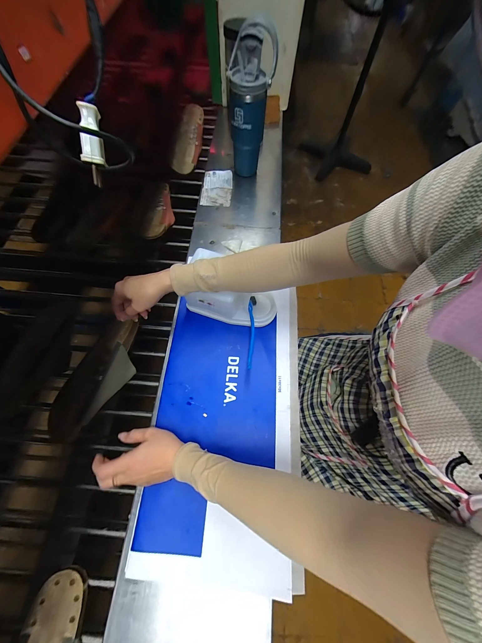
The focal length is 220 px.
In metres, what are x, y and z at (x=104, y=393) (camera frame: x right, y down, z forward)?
(-0.271, 0.142, 0.442)

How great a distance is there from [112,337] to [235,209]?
1.517 ft

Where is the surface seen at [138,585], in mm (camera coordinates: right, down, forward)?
(-155, 399, 337)

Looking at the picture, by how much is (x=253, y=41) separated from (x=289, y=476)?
823 millimetres

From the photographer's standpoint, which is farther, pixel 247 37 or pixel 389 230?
pixel 247 37

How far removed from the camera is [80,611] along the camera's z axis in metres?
0.341

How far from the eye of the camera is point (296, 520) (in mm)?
235

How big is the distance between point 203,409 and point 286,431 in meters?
0.156

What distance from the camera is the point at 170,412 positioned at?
42.2 cm

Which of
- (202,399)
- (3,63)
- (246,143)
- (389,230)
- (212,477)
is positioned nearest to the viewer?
(3,63)

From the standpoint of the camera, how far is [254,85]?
50.0cm

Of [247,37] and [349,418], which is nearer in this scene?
[349,418]

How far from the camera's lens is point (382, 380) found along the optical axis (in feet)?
0.804

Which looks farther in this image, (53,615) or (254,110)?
(254,110)

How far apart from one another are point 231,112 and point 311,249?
50.4 centimetres

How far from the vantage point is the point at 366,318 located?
4.277ft

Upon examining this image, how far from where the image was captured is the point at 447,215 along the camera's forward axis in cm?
19.7

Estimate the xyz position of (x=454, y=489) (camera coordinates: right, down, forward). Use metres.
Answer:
(0.161, 0.127, 0.169)

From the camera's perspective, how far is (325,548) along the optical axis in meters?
0.211

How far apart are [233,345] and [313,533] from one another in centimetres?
31.3

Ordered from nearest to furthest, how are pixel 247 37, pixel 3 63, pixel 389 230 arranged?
pixel 3 63, pixel 389 230, pixel 247 37

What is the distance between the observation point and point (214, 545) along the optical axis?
13.80 inches

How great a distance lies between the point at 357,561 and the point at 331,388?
0.254 metres
